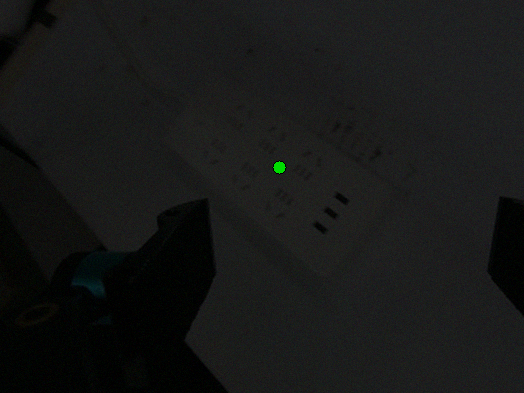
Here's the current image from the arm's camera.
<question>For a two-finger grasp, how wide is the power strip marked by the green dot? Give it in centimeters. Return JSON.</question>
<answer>{"value_cm": 8.6}</answer>
